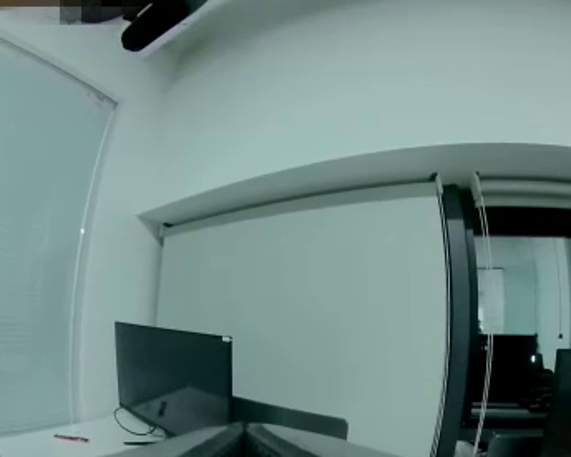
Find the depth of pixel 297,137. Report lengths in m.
0.981
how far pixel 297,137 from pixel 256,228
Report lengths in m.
0.403
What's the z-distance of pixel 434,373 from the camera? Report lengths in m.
0.665
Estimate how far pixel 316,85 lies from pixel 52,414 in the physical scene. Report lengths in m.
1.811
